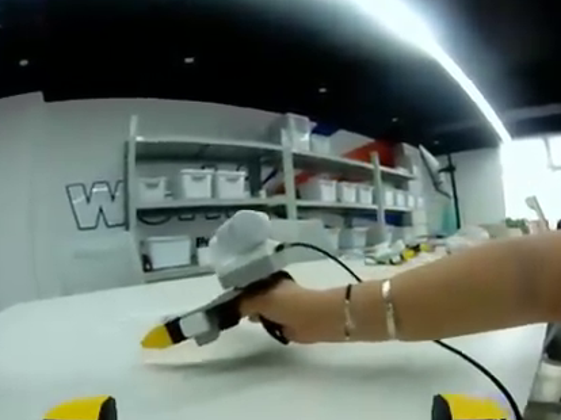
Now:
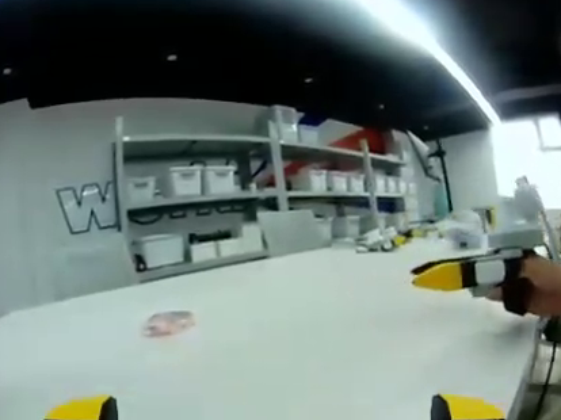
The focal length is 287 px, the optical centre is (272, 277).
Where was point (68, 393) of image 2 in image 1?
[71, 388]
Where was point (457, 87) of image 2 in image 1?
[469, 103]
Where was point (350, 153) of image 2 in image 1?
[360, 165]
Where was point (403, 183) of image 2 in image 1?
[411, 197]
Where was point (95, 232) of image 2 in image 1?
[103, 229]
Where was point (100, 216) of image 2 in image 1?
[109, 214]
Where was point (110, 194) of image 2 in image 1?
[120, 192]
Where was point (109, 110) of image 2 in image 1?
[123, 108]
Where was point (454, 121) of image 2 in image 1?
[465, 137]
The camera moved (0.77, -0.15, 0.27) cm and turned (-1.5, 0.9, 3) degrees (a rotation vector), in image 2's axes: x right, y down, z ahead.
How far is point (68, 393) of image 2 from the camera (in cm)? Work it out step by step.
Match in image 1: (71, 388)
Lens distortion: too large to triangulate
Depth: about 24.5 cm
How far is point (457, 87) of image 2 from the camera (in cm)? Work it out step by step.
Match in image 1: (469, 103)
Lens distortion: too large to triangulate
Depth: about 308.5 cm
